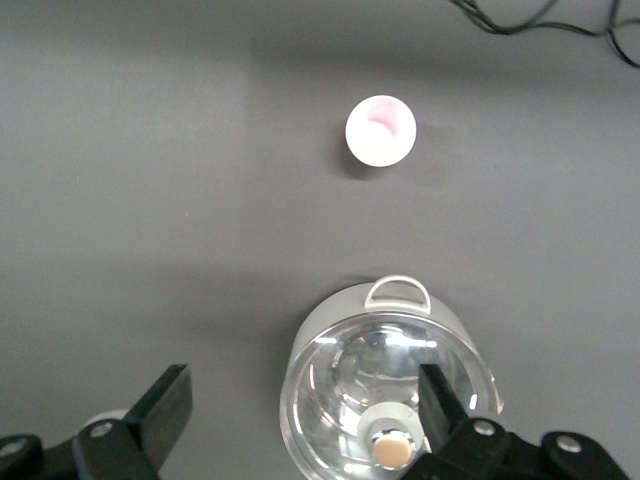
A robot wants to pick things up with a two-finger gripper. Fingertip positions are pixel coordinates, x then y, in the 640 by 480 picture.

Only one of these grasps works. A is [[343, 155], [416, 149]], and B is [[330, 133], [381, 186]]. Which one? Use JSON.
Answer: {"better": "A", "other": "slips"}

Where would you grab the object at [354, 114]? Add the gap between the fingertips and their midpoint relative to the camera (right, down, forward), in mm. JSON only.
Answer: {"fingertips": [[346, 114], [411, 154]], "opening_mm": 90, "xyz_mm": [67, -128, 461]}

